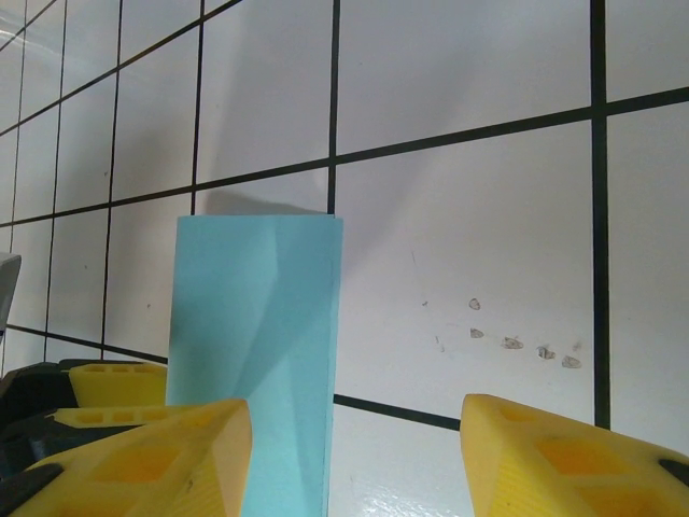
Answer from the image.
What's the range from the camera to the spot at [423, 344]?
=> Around 15.4 cm.
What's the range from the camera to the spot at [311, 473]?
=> Around 18.0 cm.
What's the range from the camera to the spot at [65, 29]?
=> Around 36.8 cm.
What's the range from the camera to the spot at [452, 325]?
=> Around 14.8 cm.
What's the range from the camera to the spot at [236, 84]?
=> Around 22.5 cm.
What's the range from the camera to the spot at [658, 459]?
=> Around 6.3 cm.
